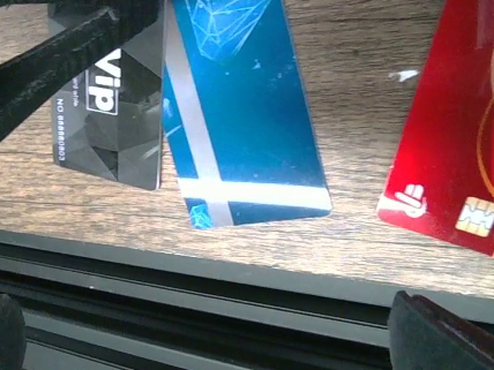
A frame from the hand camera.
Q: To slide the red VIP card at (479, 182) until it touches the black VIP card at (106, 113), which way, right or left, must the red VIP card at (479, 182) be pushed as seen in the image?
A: left
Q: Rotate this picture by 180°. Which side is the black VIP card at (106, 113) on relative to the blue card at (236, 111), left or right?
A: right
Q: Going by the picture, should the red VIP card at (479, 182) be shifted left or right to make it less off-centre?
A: left
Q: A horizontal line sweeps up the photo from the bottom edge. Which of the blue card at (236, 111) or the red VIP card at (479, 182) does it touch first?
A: the red VIP card
